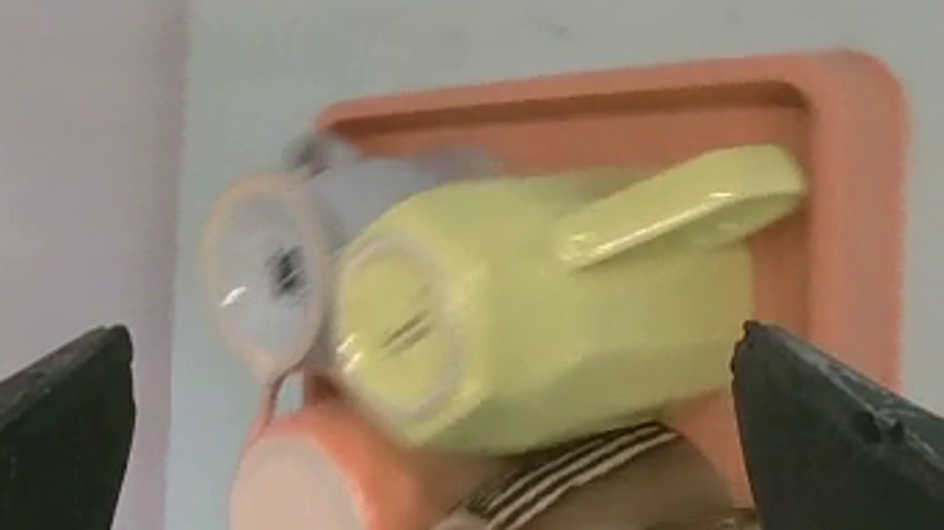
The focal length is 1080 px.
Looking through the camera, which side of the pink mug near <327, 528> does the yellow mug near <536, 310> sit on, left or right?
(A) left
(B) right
(B)

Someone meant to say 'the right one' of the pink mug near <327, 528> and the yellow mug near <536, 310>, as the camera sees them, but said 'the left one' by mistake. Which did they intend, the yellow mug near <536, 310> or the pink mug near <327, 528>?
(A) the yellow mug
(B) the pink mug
(A)

